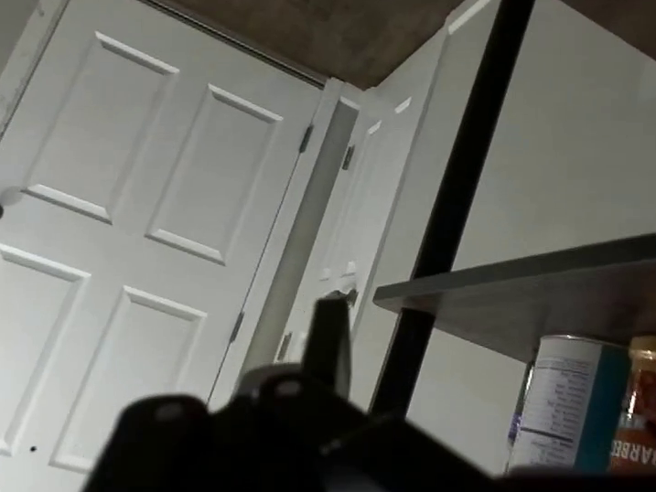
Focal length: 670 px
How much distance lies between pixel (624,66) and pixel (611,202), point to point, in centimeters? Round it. Best guess: 27 centimeters.
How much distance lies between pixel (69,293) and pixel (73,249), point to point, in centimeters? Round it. Best guess: 14 centimeters.
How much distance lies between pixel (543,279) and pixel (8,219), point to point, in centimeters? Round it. Best guess: 224 centimeters.
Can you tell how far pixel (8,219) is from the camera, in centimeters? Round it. I'd estimate 227 centimeters.
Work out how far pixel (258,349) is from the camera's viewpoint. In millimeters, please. Pixel (258,349) sits about 2435 millimeters away.
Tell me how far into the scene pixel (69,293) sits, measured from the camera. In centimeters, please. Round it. Maybe 229 centimeters.
